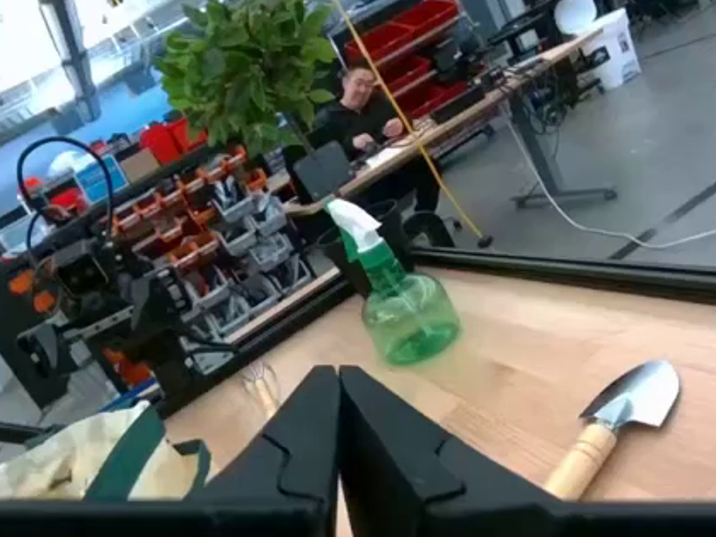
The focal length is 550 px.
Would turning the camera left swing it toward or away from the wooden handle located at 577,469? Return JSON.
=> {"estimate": "away from"}
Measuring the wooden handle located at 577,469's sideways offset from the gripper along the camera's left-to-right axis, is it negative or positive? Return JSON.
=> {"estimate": "positive"}
